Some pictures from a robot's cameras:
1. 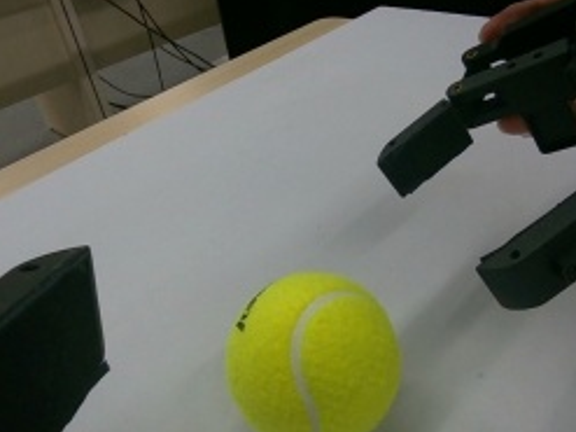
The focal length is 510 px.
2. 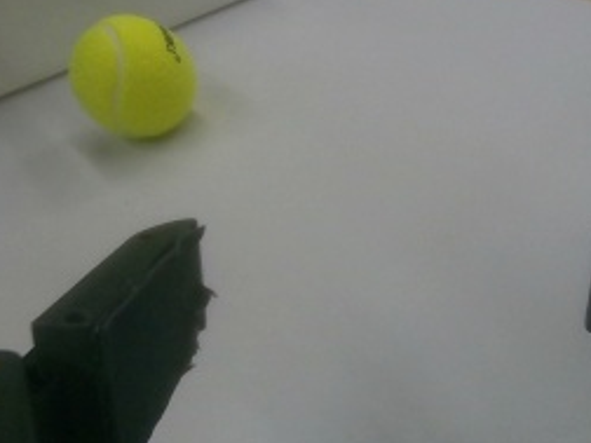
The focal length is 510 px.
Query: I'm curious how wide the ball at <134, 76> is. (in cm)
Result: 6.5 cm
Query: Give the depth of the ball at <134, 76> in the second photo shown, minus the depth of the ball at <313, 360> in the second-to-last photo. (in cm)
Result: 9.3 cm
